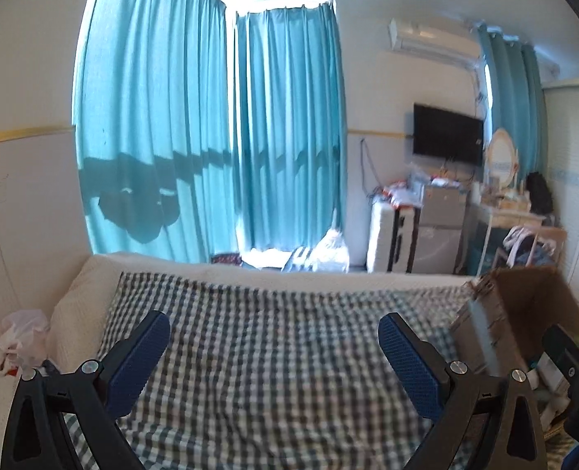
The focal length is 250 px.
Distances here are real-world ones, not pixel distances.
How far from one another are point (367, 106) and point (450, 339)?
6.342ft

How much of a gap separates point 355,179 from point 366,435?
76.90 inches

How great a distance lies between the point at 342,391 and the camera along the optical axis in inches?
12.01

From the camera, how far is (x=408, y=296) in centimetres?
47.6

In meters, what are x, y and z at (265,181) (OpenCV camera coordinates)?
(-0.207, -0.469, 2.198)

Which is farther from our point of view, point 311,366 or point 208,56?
point 208,56

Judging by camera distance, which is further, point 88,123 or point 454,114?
point 454,114

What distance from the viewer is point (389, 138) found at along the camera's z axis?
1857 mm

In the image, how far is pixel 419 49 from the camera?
1477 mm

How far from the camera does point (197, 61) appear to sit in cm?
124.5

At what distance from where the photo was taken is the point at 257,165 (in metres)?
2.15

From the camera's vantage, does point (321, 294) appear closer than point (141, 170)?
Yes

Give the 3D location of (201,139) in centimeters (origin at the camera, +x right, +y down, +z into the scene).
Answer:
(-55.4, -61.7, 148.5)

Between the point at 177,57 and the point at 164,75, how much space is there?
18.9 cm

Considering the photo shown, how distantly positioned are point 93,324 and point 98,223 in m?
0.49

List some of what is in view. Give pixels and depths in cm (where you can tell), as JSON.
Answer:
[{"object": "bare cloth", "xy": [275, 354], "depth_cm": 37.1}, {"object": "box", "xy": [531, 305]}, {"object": "white blanket", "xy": [77, 288], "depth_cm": 48.4}, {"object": "small fridge", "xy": [445, 222], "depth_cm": 162.7}]

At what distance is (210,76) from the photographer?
4.959 ft

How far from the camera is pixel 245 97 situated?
192.2cm
